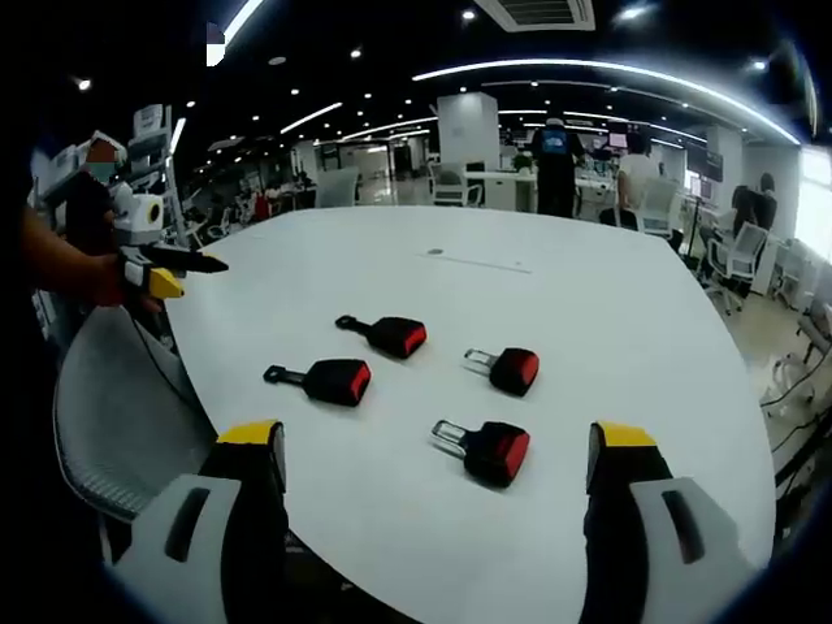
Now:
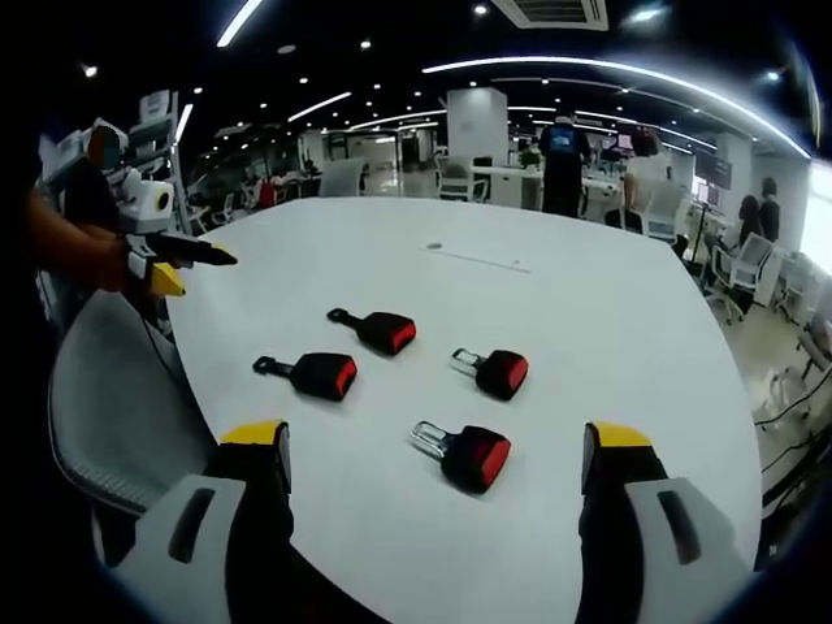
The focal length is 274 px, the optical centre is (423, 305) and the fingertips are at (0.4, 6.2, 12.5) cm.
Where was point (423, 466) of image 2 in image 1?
[444, 464]
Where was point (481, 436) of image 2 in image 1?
[502, 431]
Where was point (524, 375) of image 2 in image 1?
[536, 370]
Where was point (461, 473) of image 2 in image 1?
[483, 468]
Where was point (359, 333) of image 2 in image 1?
[369, 338]
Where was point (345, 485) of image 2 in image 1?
[366, 488]
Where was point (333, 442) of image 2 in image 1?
[350, 446]
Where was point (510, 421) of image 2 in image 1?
[526, 416]
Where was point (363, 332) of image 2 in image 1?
[373, 337]
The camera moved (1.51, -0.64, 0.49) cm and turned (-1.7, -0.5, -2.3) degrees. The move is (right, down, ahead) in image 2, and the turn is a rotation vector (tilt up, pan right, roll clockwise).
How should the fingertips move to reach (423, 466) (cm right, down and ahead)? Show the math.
Same point in image 1: (444, 464)
Lens distortion: too large to triangulate
Estimated depth ~ 21.5 cm
Right of the camera ~ 0.0 cm
Down from the camera ~ 14.3 cm
Offset = (right, down, depth) - fingertips = (0.0, 14.3, 21.5) - (0.4, 6.2, 12.5) = (-0.4, 8.1, 9.0) cm
Between the fingers? no
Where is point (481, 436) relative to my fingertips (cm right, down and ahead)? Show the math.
Same point in image 1: (502, 431)
Lens distortion: small
Corrected for the turn = (502, 431) rotated by (1.7, 0.5, 2.3) degrees = (499, 425)
Shift in x = 499 - 481 = 18 px
Pixels from centre = 499 - 423 = 76 px
Depth = (focal length * move right - pixels from centre * move ahead) / shift = (274 * 1.51 - 76 * 0.49) / 18 = (413.74 - 37.24) / 18 = 376.5 / 18 = 20.9 cm
Right of the camera ~ 4.9 cm
Down from the camera ~ 11.0 cm
Offset = (right, down, depth) - fingertips = (4.9, 11.0, 20.9) - (0.4, 6.2, 12.5) = (4.5, 4.8, 8.4) cm
Between the fingers? no
